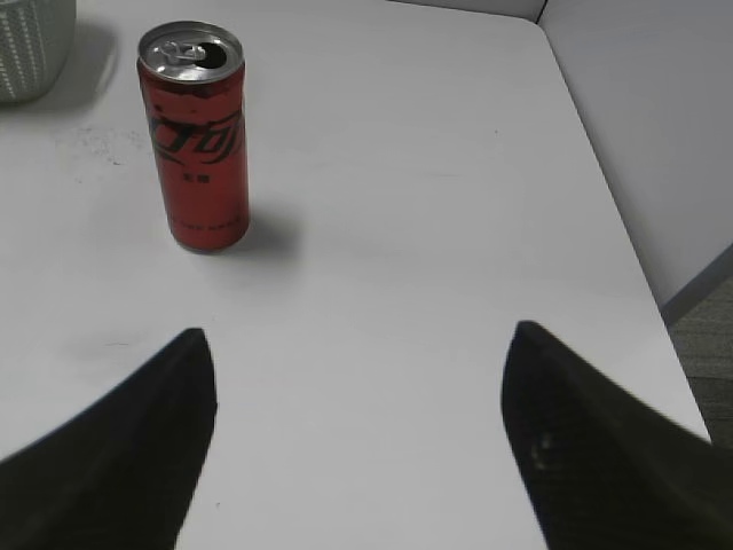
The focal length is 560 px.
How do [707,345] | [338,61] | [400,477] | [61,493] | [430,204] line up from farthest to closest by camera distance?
[707,345] > [338,61] > [430,204] > [400,477] > [61,493]

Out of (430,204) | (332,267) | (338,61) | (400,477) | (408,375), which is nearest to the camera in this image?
(400,477)

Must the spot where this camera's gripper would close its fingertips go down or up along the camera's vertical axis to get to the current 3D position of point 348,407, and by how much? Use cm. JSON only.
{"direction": "down", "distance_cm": 6.5}

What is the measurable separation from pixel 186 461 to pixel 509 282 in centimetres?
33.4

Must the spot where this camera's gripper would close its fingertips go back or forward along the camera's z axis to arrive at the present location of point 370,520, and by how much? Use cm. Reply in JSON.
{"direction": "forward", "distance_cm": 17.8}

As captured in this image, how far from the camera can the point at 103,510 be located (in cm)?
7.1

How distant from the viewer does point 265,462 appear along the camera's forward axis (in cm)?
30.9

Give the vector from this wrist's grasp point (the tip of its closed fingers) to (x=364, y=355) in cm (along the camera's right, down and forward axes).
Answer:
(-0.1, 3.9, 23.5)

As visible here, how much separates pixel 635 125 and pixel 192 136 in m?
0.354

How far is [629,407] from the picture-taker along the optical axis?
0.282 ft

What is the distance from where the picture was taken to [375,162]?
463mm

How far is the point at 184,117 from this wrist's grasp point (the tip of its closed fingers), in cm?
22.4

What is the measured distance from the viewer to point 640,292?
0.418 metres

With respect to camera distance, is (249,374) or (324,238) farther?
(324,238)

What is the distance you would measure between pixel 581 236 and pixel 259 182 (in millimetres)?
255

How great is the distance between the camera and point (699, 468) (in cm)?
7.0

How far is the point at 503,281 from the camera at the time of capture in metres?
0.407

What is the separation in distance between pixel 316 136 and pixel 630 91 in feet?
0.871

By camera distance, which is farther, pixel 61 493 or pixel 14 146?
pixel 14 146

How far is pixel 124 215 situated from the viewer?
395mm

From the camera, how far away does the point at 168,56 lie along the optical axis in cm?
29.3

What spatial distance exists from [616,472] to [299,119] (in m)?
0.441

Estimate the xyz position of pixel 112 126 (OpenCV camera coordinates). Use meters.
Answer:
(-0.202, -0.100, 0.446)

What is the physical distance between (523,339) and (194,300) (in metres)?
0.290

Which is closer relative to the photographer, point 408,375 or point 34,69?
point 408,375

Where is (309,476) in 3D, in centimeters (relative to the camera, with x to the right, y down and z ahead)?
(-3.2, 12.1, 30.8)

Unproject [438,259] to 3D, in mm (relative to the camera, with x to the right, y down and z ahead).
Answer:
(51, 4, 410)
